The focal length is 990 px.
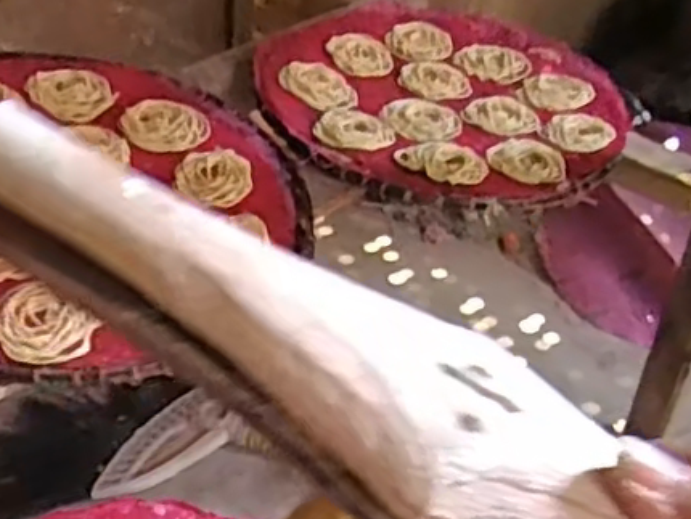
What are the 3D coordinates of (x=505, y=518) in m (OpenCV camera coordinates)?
(0.042, 0.067, 0.255)

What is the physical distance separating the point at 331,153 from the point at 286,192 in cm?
7.0

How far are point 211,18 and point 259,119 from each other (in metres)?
0.371

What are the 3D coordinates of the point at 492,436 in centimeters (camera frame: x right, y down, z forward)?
(3.9, 4.7, 26.2)

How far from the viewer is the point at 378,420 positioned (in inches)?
9.91

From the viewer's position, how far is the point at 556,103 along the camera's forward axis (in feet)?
3.215

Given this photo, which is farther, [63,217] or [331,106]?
[331,106]

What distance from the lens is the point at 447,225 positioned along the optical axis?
1455 millimetres

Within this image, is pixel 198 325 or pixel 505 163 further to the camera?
pixel 505 163

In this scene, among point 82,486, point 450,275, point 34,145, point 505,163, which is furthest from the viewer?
point 450,275

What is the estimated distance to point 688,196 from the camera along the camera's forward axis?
36.25 inches

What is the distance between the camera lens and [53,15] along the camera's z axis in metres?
1.071

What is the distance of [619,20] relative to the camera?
2.162 meters

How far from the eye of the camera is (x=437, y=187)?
2.748 ft

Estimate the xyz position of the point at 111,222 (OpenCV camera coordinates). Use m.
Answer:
(-0.060, -0.009, 0.255)

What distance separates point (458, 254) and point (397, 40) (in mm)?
431

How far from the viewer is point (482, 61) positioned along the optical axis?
103.4cm

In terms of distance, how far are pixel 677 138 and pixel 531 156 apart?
0.545 meters

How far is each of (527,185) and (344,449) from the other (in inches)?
24.60

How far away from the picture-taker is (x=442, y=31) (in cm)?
107.0

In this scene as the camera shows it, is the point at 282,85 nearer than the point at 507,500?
No

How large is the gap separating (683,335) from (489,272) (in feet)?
1.336

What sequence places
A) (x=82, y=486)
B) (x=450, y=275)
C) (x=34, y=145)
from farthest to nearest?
(x=450, y=275) > (x=82, y=486) > (x=34, y=145)
